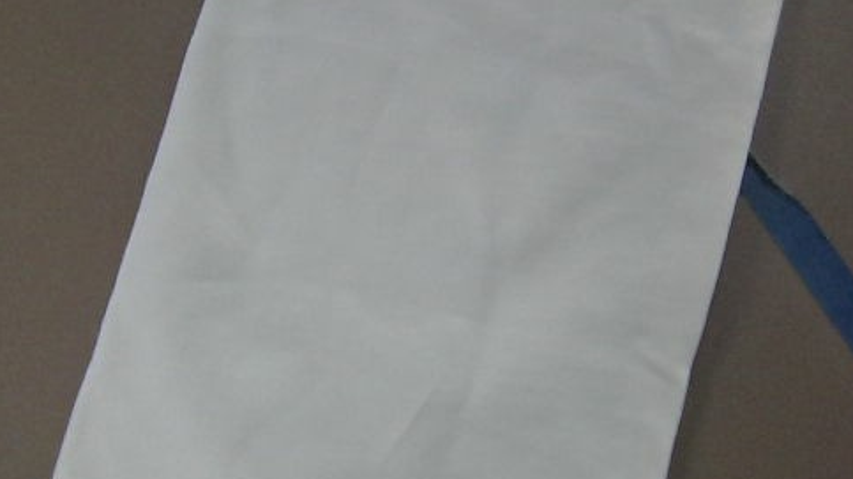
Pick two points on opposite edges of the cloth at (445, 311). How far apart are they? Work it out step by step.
Physical span ~ 12.5 cm
Endpoints: (131, 236), (687, 370)
Apparent span = sqrt((687 - 131)**2 + (370 - 236)**2) = 572 px
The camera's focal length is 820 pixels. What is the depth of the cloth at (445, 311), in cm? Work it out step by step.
Distance from the camera = focal length * physical span / apparent span = 820 * 12.5 / 572 = 17.9 cm
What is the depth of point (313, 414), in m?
0.17
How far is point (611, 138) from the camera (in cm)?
18.4
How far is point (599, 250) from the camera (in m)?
0.18
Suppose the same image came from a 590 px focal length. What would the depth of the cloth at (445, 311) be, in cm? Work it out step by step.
Distance from the camera = focal length * physical span / apparent span = 590 * 12.5 / 572 = 12.9 cm
